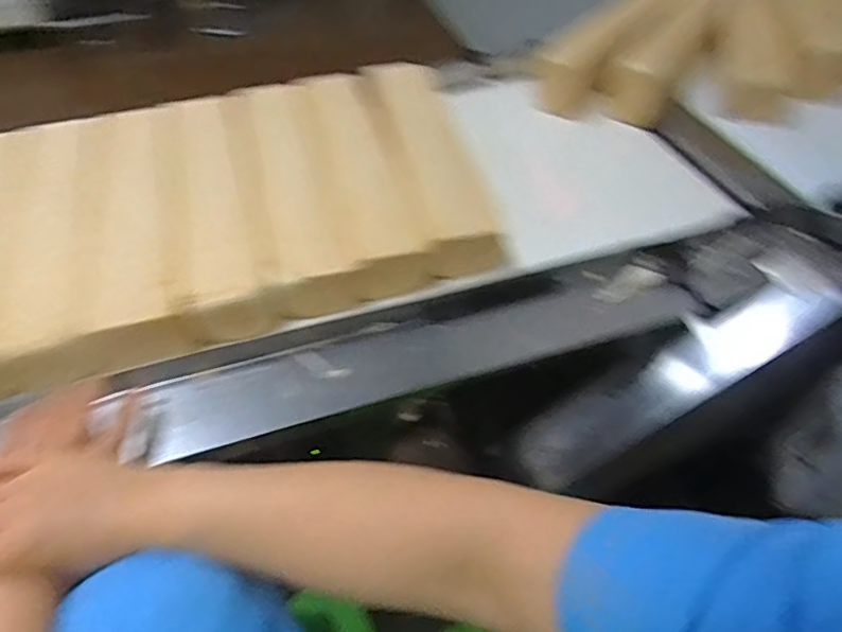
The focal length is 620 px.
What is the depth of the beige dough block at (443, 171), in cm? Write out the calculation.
Endpoints: (399, 64), (476, 274)
Real size ≈ 25.7 cm
Size in the image = √((476 − 399)² + (274 − 64)²) = 224 px
Distance from the camera = focal length × real size ÷ size in the image = 620 × 25.7 ÷ 224 = 71.1 cm
